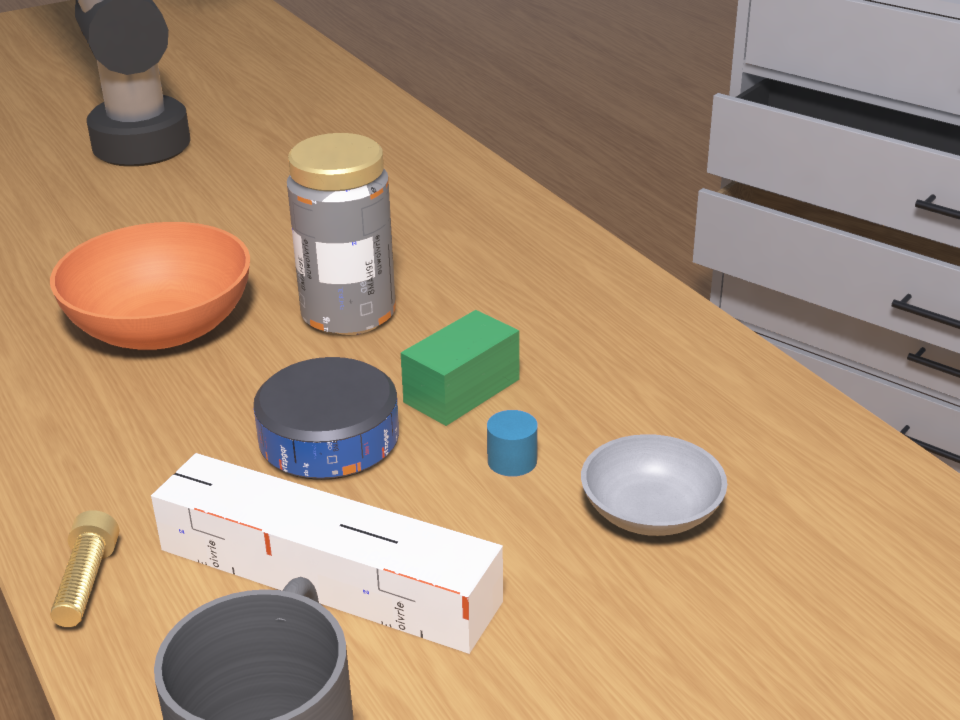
Say which is nearer to the lens: pixel <194, 167> or pixel <773, 678>. Tell me briefly.
Answer:
For pixel <194, 167> versus pixel <773, 678>, closer to the camera is pixel <773, 678>.
Checking: how far is the bolt located at <83, 564> from my camera right now? Tell me briefly.
Answer:
The distance between the lens and the bolt located at <83, 564> is 68.6 cm.
From where the camera sits, does the bowl located at <653, 483> lie nearer than pixel <47, 79>?
Answer:
Yes.
Depth check: which is nearer the camera, pixel <338, 648> or pixel <272, 429>? Tell me briefly.
Answer:
Between pixel <338, 648> and pixel <272, 429>, the lens is nearest to pixel <338, 648>.
I'd like the distance from the camera to the can located at <326, 418>. Tell me briefly.
Answer:
The distance between the lens and the can located at <326, 418> is 76.2 cm.
Looking from the camera, how much further away is pixel <144, 200> than pixel <294, 666>? Tell me briefly.
Answer:
The additional distance from the camera to pixel <144, 200>, beyond pixel <294, 666>, is 49.5 cm.
How far would I have to move to get from pixel <294, 666> to the can located at <326, 418> in a straight line? Tell me briefly.
Answer:
As the crow flies, pixel <294, 666> to the can located at <326, 418> is 20.6 cm.
